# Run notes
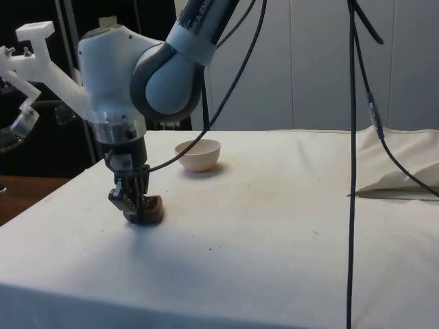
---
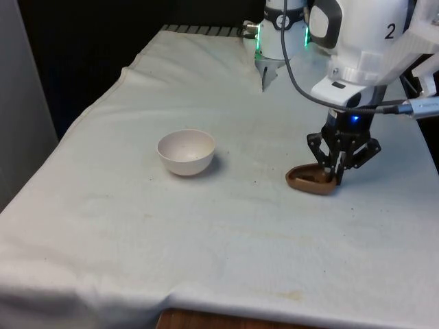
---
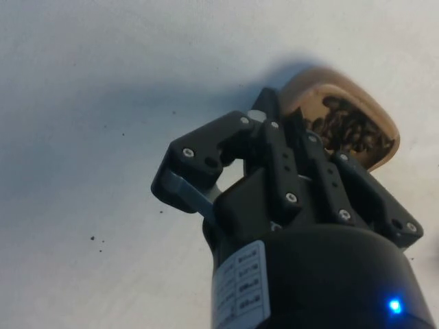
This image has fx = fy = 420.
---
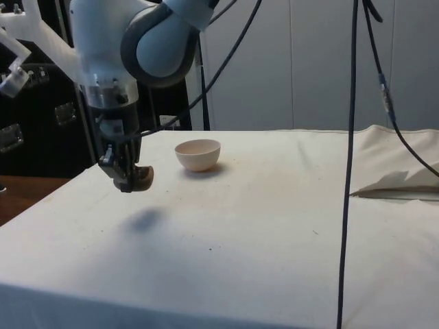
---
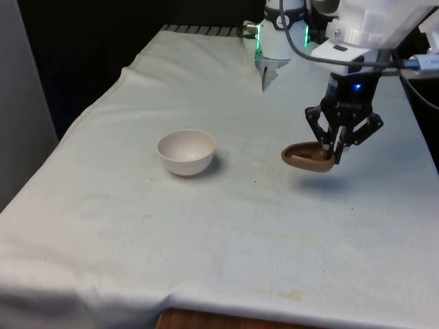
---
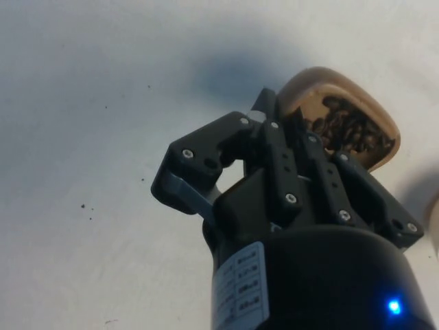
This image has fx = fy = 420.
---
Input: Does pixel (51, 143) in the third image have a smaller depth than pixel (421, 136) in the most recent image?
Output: Yes
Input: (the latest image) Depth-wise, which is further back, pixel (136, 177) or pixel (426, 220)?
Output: Pixel (426, 220)
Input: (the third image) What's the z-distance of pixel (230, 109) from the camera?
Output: 26.9 centimeters
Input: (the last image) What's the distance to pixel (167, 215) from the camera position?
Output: 40.2 centimeters
